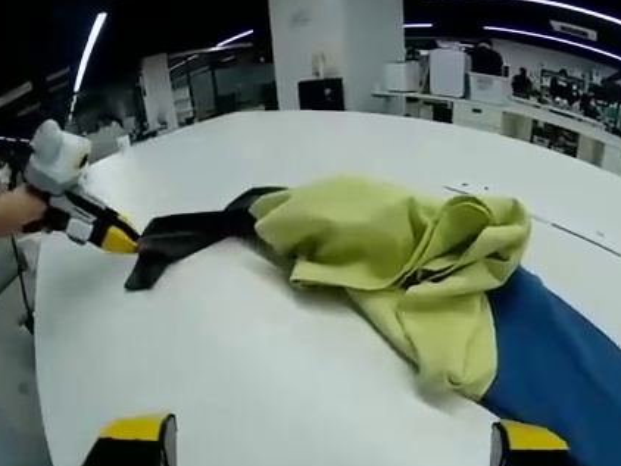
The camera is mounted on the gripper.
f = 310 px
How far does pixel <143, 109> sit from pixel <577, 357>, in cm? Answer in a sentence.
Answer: A string stretched from pixel <577, 357> to pixel <143, 109> would measure 619.5 centimeters.
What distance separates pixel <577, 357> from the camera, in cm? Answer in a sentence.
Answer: Pixel <577, 357> appears at a camera distance of 15.0 centimeters.
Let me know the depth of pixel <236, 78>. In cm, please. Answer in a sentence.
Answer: Measured from the camera, pixel <236, 78> is 478.5 centimeters away.
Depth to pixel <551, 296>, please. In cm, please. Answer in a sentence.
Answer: In this image, the depth of pixel <551, 296> is roughly 20.8 centimeters.
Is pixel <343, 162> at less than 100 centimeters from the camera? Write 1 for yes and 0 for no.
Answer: 1
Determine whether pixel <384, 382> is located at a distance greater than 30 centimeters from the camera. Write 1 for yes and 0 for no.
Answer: 0
